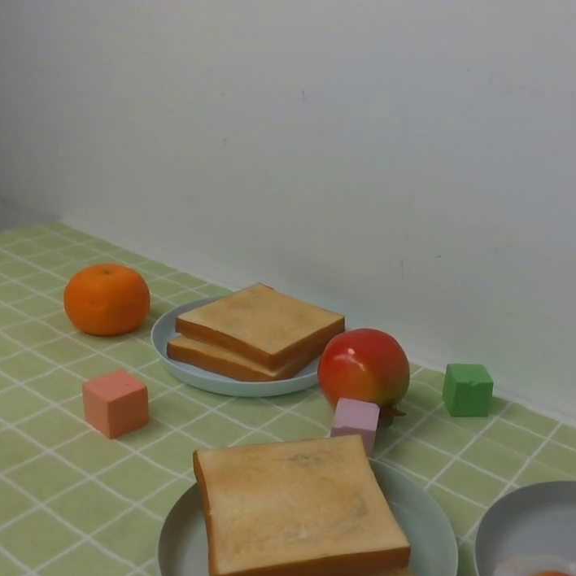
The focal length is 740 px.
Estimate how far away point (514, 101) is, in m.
0.612
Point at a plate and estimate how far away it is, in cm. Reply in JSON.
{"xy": [422, 519], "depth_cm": 50.8}
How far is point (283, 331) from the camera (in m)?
0.686
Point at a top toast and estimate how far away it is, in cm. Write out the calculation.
Location: (303, 527)
Endpoints: (205, 521), (387, 503)
Apparent size = √((387 - 205)² + (521 - 503)²) = 183 px
Physical size ≈ 11.1 cm
Distance from the camera = focal length · physical size / apparent size = 740 · 11.1 / 183 = 44.9 cm
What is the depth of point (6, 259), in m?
0.865
